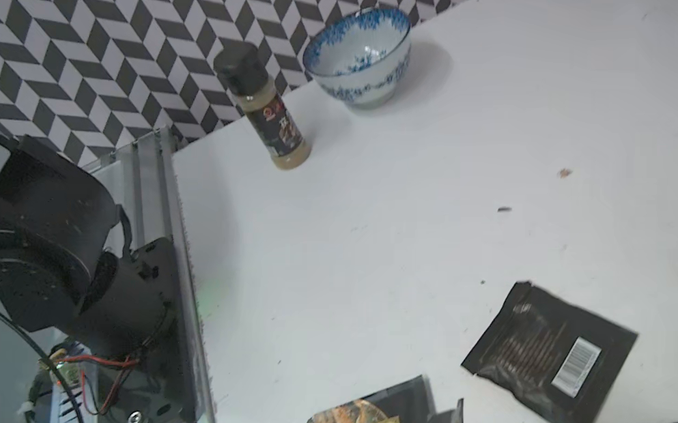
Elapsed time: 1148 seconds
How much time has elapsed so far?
The elapsed time is 1148 seconds.
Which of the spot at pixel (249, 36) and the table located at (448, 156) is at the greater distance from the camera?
the spot at pixel (249, 36)
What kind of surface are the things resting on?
They are resting on a flat white tabletop.
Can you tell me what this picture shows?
A white tabletop holds a bowl, a bottle with a dark cap and a couple of dark packets, with black robotic equipment at the left side.
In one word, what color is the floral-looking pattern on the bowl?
Blue
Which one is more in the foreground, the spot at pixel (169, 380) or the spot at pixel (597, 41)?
the spot at pixel (169, 380)
